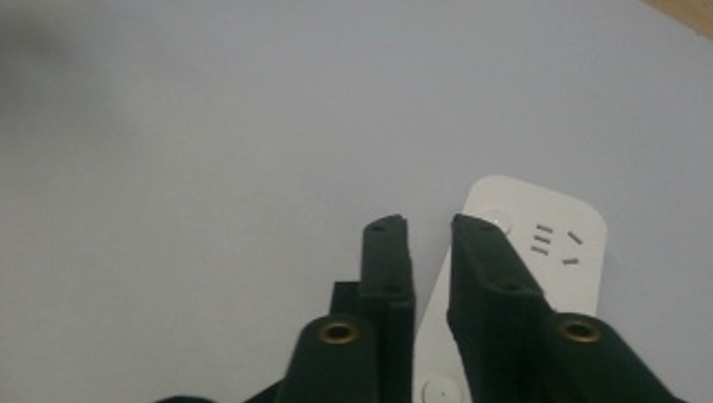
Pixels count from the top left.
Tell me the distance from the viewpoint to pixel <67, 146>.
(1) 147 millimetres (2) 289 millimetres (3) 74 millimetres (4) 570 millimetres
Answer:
2
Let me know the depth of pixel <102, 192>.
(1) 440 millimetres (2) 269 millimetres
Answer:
2
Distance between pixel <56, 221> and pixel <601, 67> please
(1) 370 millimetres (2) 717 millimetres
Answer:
1
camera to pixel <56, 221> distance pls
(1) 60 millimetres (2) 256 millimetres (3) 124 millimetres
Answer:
2
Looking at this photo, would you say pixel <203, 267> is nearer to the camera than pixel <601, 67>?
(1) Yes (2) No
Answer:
1
